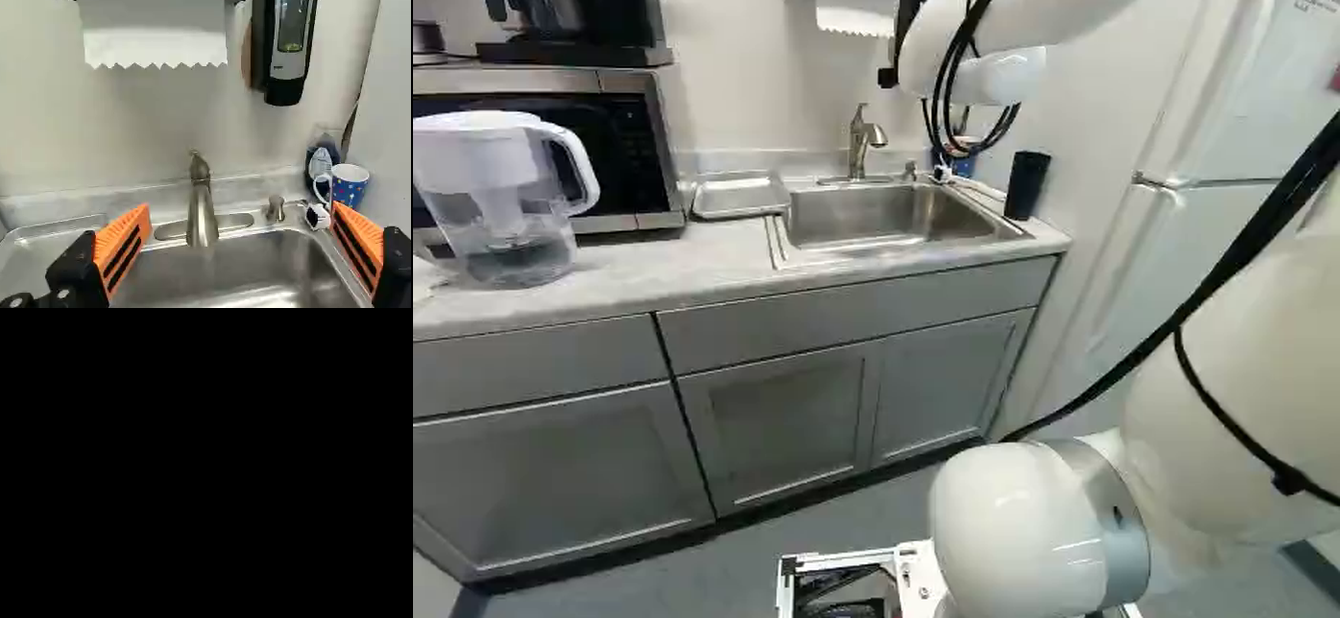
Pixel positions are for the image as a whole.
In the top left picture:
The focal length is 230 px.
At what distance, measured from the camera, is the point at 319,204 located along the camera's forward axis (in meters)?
0.57

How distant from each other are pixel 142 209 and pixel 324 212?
0.51m

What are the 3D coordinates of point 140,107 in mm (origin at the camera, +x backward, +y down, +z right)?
(-574, -110, -151)

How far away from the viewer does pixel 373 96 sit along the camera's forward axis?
1.604 ft

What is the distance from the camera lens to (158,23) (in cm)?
34.2

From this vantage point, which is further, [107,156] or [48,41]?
[107,156]

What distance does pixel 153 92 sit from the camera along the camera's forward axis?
1.845 ft

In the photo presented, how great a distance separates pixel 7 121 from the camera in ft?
1.84

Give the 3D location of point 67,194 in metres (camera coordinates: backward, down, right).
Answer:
(-0.645, 0.104, -0.351)

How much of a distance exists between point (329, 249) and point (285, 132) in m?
0.32

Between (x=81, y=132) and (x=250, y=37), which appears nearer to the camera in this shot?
(x=250, y=37)

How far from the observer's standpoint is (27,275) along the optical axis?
0.58 metres

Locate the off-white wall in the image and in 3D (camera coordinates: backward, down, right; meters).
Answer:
[153, 123], at (-0.593, -0.076, -0.126)

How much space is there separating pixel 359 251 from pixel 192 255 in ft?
1.67

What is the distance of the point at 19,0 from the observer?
1.542 feet

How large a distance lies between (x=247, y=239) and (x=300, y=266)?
0.16 meters

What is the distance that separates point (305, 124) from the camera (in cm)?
62.5

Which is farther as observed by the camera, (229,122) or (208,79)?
(229,122)
